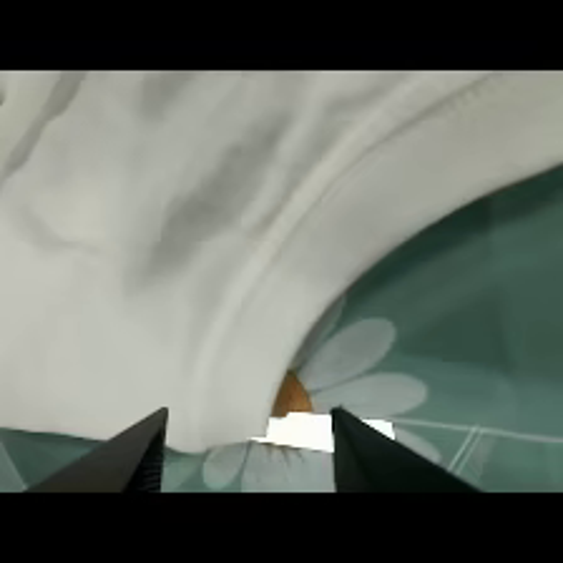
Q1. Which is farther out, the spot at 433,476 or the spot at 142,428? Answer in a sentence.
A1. The spot at 142,428 is deeper.

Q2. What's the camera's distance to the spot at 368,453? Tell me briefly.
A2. 159mm, roughly.

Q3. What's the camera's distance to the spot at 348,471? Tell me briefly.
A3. Estimated at 175mm.

